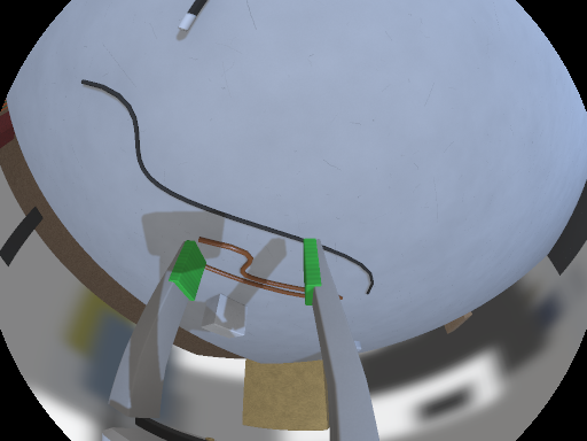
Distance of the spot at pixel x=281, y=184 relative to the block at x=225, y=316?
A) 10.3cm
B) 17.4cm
B
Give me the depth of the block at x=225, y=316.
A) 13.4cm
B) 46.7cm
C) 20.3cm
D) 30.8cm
C
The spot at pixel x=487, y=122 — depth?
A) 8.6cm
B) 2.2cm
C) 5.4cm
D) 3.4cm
A
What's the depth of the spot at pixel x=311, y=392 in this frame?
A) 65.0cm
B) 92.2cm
B
